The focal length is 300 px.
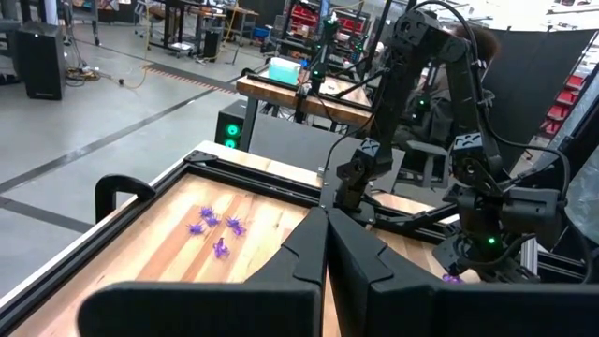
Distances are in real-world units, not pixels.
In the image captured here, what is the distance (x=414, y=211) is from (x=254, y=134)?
108.0 centimetres

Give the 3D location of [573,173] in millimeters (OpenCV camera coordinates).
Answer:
(504, 5, 556)

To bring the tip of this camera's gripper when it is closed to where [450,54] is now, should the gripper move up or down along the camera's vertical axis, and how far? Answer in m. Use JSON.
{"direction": "up", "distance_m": 0.204}

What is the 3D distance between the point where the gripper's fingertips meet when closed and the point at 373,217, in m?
0.572

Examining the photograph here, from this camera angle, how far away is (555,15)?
388.5cm

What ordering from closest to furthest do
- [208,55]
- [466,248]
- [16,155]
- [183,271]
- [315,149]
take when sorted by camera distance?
[183,271] → [466,248] → [315,149] → [16,155] → [208,55]

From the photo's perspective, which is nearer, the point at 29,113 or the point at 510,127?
the point at 29,113

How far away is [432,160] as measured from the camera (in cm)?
176.5

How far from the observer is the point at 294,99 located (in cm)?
160.7

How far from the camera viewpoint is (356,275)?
68 millimetres

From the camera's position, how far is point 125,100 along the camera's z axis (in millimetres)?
3190

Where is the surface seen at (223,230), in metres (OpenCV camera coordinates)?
(-0.139, 0.106, 0.538)

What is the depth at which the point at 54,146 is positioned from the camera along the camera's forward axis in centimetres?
214.8

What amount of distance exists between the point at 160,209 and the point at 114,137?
92.29 inches

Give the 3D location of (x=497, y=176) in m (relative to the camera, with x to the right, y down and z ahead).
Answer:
(0.300, 0.008, 0.460)

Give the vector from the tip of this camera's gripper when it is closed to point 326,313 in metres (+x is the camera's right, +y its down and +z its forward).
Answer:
(0.026, 0.187, 0.327)

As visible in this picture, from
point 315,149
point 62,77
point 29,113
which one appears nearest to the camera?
point 315,149

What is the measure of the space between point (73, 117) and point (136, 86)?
46.85 inches

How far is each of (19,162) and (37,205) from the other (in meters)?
0.513

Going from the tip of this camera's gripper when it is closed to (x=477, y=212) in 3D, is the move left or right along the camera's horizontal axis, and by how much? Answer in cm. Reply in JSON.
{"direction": "right", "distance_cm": 26.4}

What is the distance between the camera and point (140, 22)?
577.5 centimetres

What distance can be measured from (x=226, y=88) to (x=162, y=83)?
2.850ft

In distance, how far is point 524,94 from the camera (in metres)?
2.868

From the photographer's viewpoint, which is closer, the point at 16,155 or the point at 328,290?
the point at 328,290

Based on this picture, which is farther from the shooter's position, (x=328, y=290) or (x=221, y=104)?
(x=221, y=104)

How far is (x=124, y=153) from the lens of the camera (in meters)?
2.290

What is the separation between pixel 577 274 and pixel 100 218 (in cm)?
98.2
